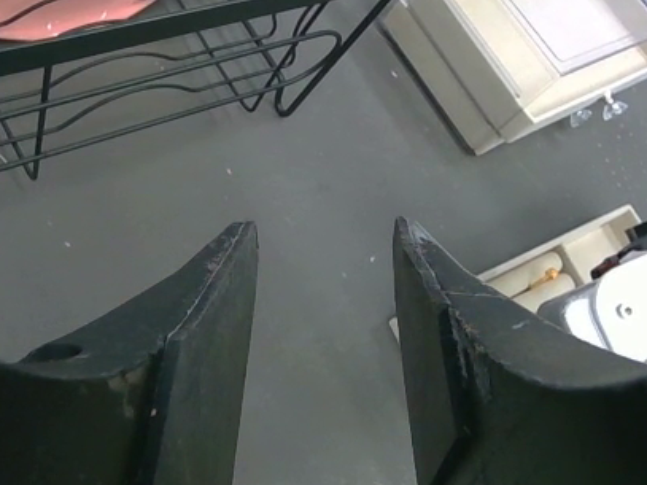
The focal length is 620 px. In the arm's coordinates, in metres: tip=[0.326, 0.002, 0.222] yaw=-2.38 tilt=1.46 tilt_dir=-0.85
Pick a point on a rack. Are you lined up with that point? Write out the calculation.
Rack: at (263, 13)
Spot straight below the gripper: (185, 407)
Gap right in the image: about -0.007 m, ignoring height (the point only appears right of the landing spot because of the viewpoint)
Gap up in the image: about 0.131 m
Image right, in the arm's axes = (cos(yaw), sin(yaw)) = (cos(-2.38), sin(-2.38)) = (-0.724, -0.690)
Image up, in the arm's axes = (-sin(yaw), cos(yaw)) = (0.690, -0.724)
Move = gap right * image right + gap up * image up = -0.007 * (-0.724, -0.690) + 0.131 * (0.690, -0.724) = (0.095, -0.090) m
New position = tip + move = (0.326, 0.002) + (0.095, -0.090) = (0.421, -0.088) m
Length of the move = sqrt(0.095^2 + (-0.090)^2) = 0.131 m
Lined up (within 0.02 m)? 0.131 >= 0.02, so no
